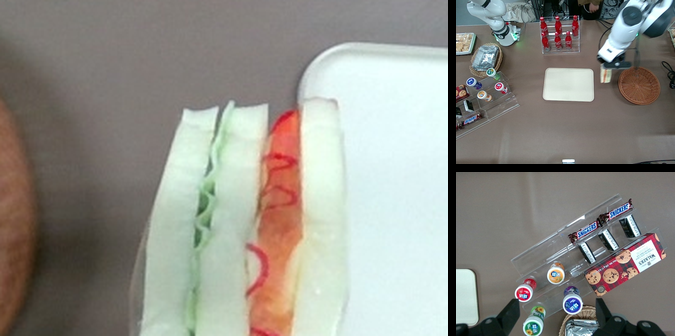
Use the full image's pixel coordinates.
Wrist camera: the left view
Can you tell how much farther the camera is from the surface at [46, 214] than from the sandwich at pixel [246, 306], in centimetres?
35.8
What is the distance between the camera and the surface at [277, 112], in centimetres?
46.8
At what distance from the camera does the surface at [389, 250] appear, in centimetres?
47.0
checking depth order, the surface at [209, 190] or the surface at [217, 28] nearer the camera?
surface at [209, 190]
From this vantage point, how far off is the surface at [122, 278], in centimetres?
49.4
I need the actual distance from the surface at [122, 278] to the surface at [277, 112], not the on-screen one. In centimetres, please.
16.7
